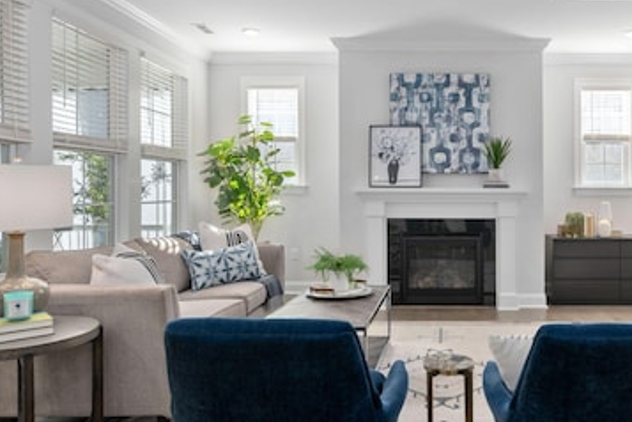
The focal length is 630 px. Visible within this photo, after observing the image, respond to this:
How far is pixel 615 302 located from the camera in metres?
6.02

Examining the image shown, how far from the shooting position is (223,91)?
7.33m

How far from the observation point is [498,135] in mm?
6194

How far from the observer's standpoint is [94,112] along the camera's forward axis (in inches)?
202

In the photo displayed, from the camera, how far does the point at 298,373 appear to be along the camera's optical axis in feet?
5.71

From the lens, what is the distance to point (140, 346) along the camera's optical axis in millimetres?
3058

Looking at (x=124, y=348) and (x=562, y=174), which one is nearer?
(x=124, y=348)

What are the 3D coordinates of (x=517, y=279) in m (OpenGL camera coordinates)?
(2.05, -0.70, -6.16)

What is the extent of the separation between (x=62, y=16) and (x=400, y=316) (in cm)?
361

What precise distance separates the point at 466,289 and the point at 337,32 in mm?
2867

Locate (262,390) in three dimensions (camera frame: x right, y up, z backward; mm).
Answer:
(-138, -492, -1774)

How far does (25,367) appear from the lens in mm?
2573

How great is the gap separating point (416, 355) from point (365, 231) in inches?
84.2

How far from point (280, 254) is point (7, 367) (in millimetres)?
2687

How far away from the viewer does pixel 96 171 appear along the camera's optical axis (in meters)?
5.26

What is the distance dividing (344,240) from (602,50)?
3434 millimetres

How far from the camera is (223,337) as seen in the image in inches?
69.3

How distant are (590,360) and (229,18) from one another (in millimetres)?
4977

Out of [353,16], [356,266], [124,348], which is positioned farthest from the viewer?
[353,16]

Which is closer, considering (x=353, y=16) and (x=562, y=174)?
(x=353, y=16)

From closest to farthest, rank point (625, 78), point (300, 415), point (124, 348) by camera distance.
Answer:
point (300, 415), point (124, 348), point (625, 78)

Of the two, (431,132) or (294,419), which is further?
(431,132)

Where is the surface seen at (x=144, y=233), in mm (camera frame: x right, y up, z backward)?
(-1545, -199, -6109)
